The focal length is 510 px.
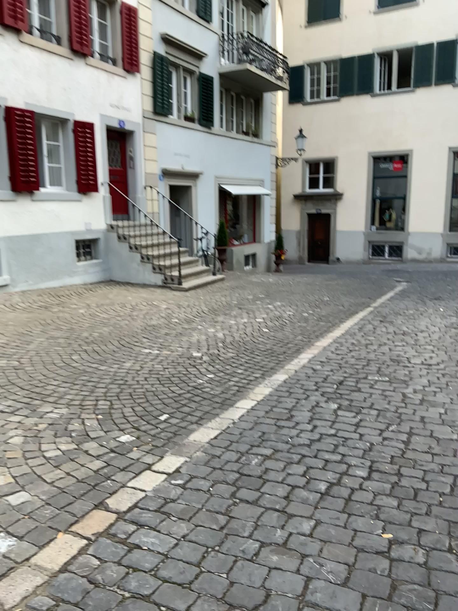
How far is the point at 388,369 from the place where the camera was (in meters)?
4.61

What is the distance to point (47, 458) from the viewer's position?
279cm

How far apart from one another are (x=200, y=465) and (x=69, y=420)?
1.06m

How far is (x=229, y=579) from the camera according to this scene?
6.14 feet

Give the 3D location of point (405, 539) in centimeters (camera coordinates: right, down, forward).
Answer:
(73, 98, 211)

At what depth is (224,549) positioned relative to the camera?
205cm

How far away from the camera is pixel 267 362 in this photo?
4.92 metres

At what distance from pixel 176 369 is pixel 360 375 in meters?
1.64

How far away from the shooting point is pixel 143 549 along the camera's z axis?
6.76 ft

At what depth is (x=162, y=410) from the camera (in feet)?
11.8

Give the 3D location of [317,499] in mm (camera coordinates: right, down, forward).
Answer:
(416, 928, 2418)

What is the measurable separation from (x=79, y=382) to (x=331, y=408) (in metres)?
2.03

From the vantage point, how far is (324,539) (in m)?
2.11

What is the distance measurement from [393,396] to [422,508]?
5.33 ft

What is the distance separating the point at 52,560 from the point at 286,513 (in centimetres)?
100

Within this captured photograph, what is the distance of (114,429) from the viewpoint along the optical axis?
322 centimetres

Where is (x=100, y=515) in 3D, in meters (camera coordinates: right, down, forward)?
(-0.58, 0.95, 2.29)
